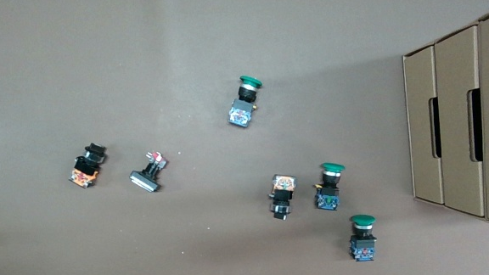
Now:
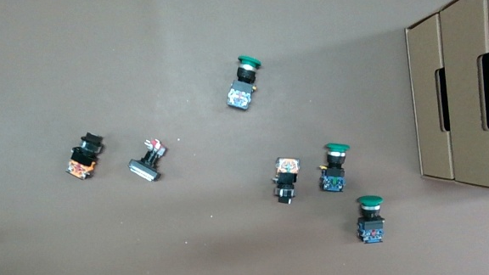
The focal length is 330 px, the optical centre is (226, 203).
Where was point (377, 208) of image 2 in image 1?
[369, 227]
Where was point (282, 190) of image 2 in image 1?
[277, 206]
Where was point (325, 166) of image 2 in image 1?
[320, 185]
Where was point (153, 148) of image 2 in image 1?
[154, 160]
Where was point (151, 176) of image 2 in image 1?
[151, 188]
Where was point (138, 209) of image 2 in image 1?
[138, 218]
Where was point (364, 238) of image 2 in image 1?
[356, 256]
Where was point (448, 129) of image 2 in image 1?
[440, 156]
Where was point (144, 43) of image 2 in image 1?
[150, 59]
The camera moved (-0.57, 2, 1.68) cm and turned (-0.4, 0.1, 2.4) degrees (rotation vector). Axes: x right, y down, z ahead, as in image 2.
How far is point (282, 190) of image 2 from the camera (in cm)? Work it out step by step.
Same point in image 1: (277, 206)
Lens distortion: small
With the camera's turn undone = (277, 206) rotated by (0.4, -0.1, -2.4) degrees = (276, 202)
Parallax in y = 202 - 190 = 12 px
Pixels from centre = 202 - 203 = -1 px
Depth = (focal length * move down - pixels from centre * move ahead) / parallax = (330 * 2 - (-1) * 1.68) / 12 = (660 - (-1.68)) / 12 = 661.68 / 12 = 55.1 cm
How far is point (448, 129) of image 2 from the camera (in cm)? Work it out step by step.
Same point in image 1: (440, 156)
Lens distortion: small
With the camera's turn undone = (440, 156) rotated by (0.4, -0.1, -2.4) degrees = (437, 145)
Parallax in y = 145 - 129 = 16 px
Pixels from centre = 145 - 203 = -58 px
Depth = (focal length * move down - pixels from centre * move ahead) / parallax = (330 * 2 - (-58) * 1.68) / 16 = (660 - (-97.44)) / 16 = 757.44 / 16 = 47.3 cm
